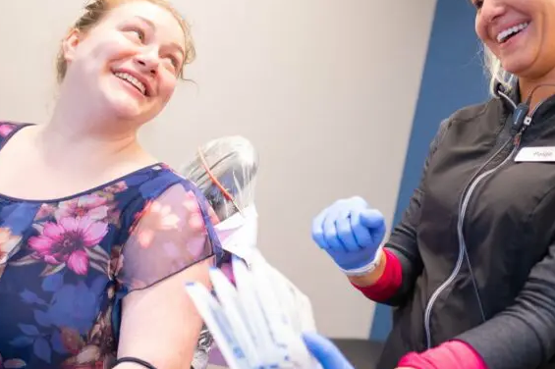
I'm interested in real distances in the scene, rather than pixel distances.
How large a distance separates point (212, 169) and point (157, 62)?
392mm

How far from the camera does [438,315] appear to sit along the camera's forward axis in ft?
2.74

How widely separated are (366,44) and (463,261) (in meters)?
2.50

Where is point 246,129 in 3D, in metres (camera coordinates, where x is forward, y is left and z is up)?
(2.70, 0.14, 0.26)

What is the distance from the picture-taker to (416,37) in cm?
340

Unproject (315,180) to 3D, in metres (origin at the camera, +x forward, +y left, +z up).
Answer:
(3.01, -0.21, 0.02)

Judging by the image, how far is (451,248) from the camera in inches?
34.0

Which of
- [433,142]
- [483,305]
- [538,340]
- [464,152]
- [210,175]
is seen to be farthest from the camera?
[210,175]

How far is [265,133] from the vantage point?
9.10 ft

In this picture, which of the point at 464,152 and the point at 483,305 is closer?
the point at 483,305

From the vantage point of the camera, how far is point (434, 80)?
11.1ft

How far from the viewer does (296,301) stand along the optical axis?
0.54 metres

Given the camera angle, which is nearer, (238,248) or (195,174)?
(238,248)

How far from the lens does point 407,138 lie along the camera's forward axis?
11.4 ft

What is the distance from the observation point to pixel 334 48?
3.00m

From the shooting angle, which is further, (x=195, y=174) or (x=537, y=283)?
(x=195, y=174)

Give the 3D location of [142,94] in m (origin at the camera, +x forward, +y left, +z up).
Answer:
(1.14, 0.26, 0.18)

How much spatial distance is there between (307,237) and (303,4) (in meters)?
1.21

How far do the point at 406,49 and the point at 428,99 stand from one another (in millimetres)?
335

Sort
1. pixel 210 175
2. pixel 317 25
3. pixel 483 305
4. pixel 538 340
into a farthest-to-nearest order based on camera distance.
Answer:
pixel 317 25 > pixel 210 175 > pixel 483 305 > pixel 538 340

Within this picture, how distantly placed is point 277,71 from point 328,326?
1450 mm

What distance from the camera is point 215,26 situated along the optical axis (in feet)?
8.35

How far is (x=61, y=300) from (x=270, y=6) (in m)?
2.09
